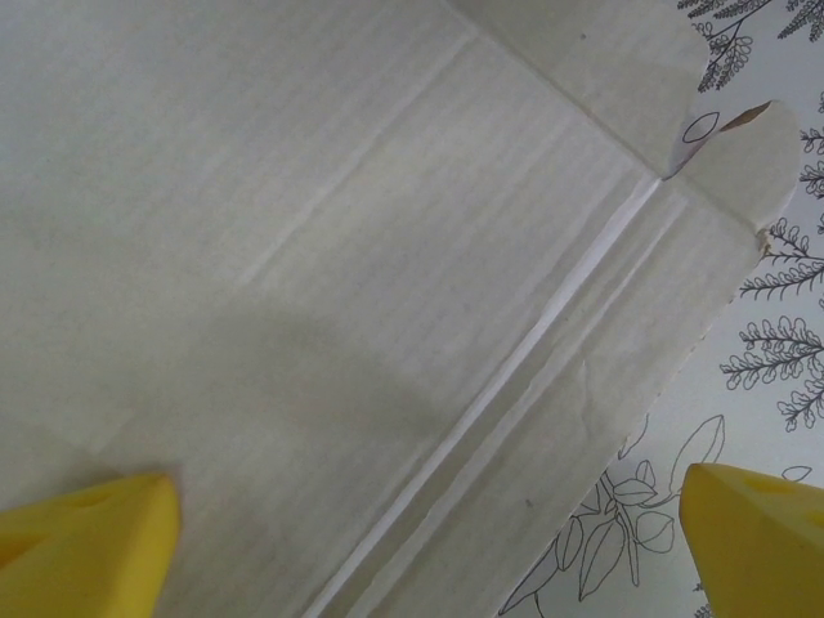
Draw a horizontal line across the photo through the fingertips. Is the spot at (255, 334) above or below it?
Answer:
above
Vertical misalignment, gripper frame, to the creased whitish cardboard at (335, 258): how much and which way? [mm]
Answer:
up by 36
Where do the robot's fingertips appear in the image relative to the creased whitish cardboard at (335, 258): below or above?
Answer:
below
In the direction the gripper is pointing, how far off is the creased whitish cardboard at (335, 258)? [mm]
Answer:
30
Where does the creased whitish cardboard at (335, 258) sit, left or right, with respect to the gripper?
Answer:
left
